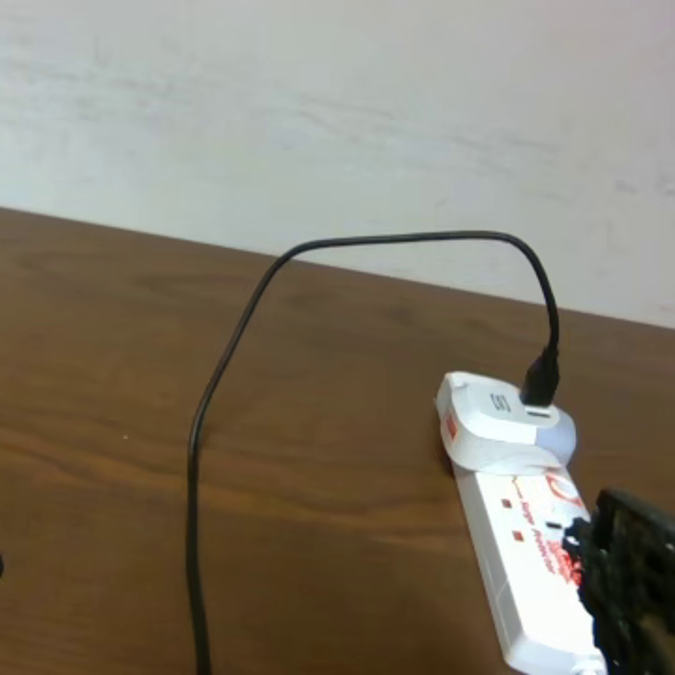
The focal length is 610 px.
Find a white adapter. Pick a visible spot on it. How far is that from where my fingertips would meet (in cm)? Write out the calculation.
Where the fingertips would meet: at (263, 558), depth: about 9.5 cm
White adapter: at (514, 439), depth: about 33.1 cm
Forward = object depth - fingertip depth = 33.1 - 9.5 = 23.6 cm
Right of the fingertips: about 13.7 cm
Down from the fingertips: about 2.3 cm
Total distance = sqrt(forward^2 + right^2 + down^2) = sqrt(23.6^2 + 13.7^2 + 2.3^2) = 27.4 cm
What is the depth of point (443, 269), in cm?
62.1
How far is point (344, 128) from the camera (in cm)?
56.2
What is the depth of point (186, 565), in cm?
29.0
